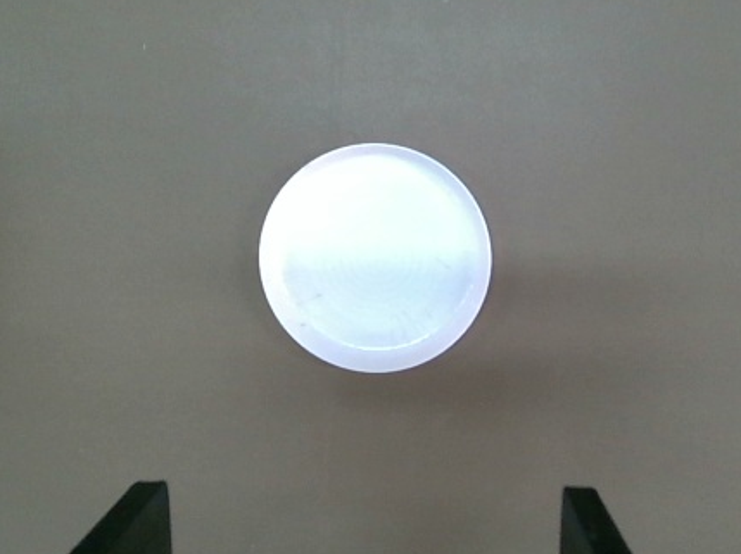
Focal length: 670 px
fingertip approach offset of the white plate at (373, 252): 38.0 centimetres
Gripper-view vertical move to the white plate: up
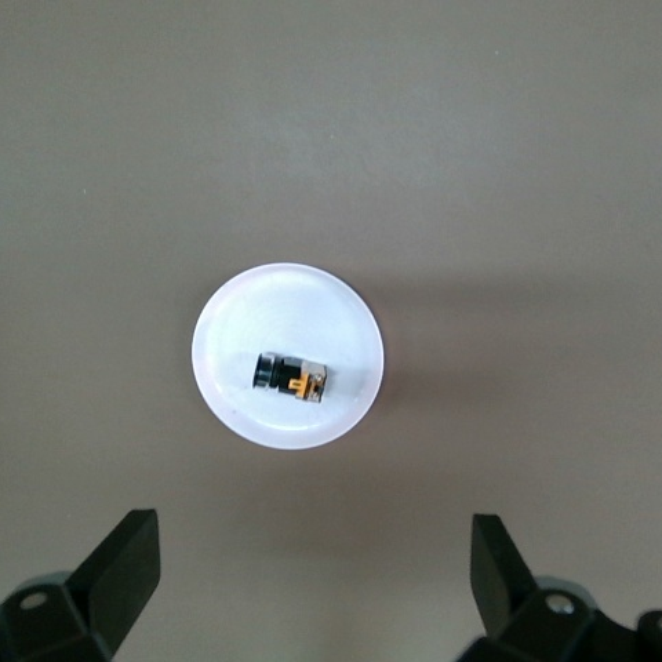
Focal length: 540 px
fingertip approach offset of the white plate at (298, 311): 35.2 centimetres
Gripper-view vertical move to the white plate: up
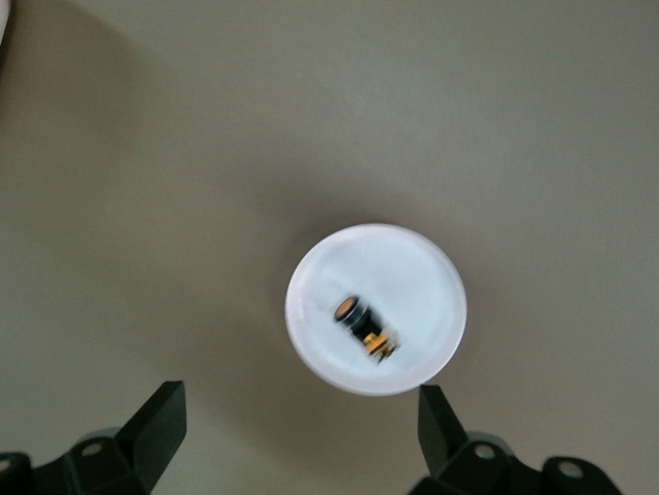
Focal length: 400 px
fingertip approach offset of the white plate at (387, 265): 24.6 centimetres
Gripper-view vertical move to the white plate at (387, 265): up
